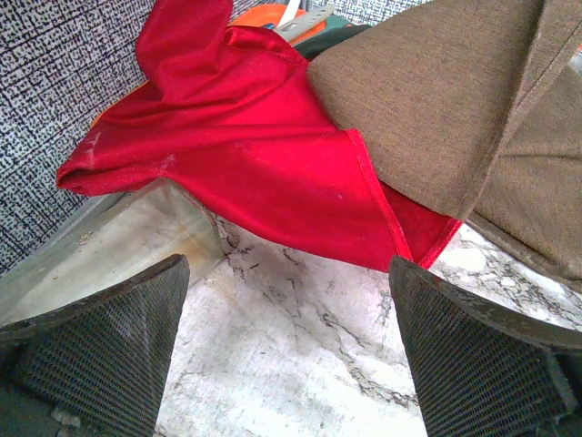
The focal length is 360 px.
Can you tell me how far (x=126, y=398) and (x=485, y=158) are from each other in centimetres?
24.7

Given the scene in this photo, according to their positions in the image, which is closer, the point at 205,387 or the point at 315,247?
the point at 205,387

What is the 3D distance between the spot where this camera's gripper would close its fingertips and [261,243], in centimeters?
10.6

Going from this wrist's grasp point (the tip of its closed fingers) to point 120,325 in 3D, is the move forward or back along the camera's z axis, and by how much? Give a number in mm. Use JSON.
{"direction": "back", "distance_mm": 56}

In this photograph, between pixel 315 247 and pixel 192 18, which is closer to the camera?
pixel 315 247

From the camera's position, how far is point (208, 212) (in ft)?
0.703

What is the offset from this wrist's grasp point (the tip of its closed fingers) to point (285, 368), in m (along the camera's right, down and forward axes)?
(0.004, 0.068, 0.056)

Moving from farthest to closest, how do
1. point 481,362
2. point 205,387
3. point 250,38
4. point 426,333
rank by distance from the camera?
point 250,38 > point 205,387 > point 426,333 > point 481,362

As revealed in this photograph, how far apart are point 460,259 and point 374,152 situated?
100mm

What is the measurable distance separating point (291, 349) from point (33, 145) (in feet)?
0.796

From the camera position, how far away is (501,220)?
26.0 centimetres

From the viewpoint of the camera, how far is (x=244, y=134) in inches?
10.64

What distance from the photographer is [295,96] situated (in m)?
0.326

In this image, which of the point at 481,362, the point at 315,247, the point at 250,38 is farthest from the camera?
the point at 250,38

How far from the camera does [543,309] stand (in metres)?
0.235

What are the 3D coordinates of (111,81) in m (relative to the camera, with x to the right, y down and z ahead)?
(-0.155, -0.120, 0.305)

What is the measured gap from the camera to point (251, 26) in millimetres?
379

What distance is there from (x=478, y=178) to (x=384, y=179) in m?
0.065

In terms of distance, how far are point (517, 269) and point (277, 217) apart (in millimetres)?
176

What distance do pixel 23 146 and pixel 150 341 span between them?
232mm

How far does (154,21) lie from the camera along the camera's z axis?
0.314m

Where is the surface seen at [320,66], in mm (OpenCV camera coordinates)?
(23, -121, 279)

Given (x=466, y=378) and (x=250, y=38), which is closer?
(x=466, y=378)

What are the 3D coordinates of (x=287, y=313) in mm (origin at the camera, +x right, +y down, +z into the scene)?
(-2, 59, 225)

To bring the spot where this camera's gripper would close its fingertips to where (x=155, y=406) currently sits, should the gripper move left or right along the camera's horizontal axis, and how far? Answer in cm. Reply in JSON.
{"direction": "left", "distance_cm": 3.9}

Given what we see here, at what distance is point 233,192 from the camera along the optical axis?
0.722 feet

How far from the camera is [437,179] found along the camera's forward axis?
25.5 centimetres
